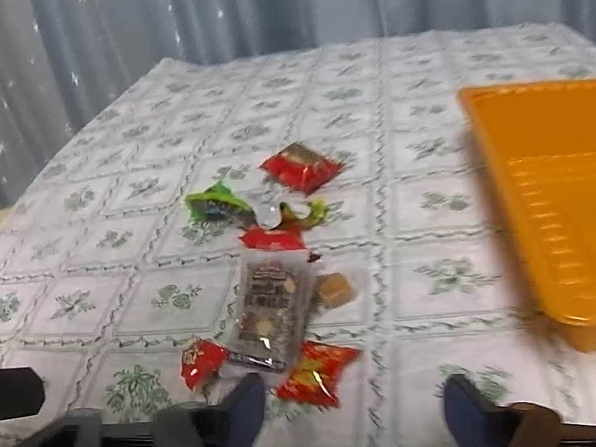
Input: If a caption for this image read 'the small brown cube located at (333, 288) is on the right, the small red candy located at (203, 360) is on the left', would the caption contain an error?
Output: no
Input: With x counting up from the image's left edge, would assigning the small red candy located at (203, 360)'s x to the red packet located at (301, 166) by mistake give an x that is too small or too large?
Output: too small
Input: If someone who confuses left with right were asked to point at the object on the left here, which would they point at, the green wrapper or the small brown cube located at (333, 288)?
Output: the small brown cube
